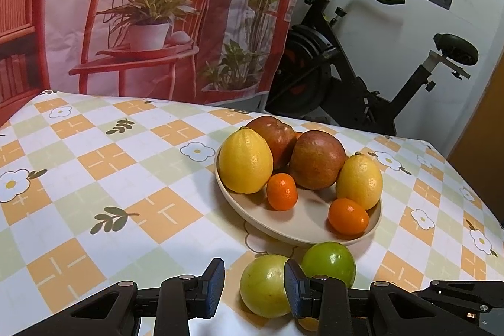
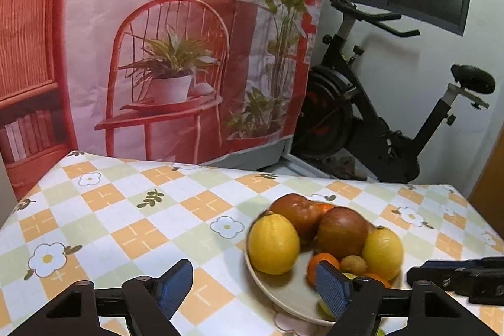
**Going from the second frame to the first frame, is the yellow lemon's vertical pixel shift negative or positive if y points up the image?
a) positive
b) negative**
a) positive

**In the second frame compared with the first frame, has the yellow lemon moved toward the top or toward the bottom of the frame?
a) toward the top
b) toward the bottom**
b) toward the bottom

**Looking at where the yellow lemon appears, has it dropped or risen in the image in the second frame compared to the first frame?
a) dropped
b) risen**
a) dropped

